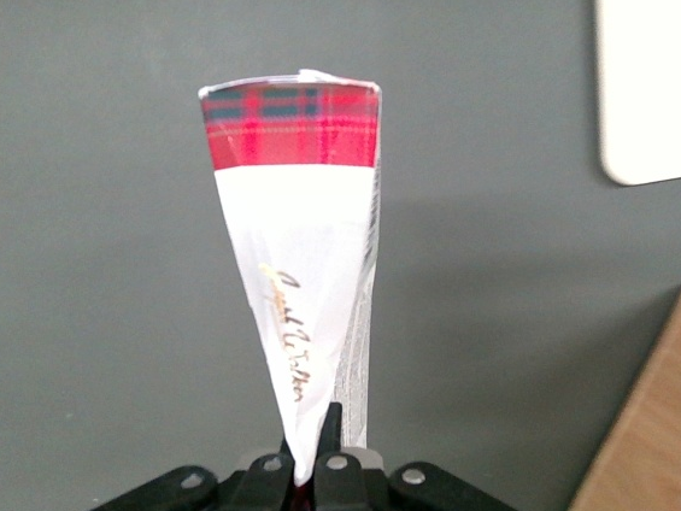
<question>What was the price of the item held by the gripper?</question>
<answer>The price of the item cannot be determined from the photo.</answer>
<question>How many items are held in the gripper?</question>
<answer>One item.</answer>
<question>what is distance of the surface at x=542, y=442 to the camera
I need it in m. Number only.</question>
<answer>0.525</answer>
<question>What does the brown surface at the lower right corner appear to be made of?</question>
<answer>Wood or wood laminate.</answer>
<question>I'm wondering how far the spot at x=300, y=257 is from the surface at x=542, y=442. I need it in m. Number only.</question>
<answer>0.523</answer>
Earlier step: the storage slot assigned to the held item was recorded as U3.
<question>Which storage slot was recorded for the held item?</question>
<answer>Slot U3.</answer>
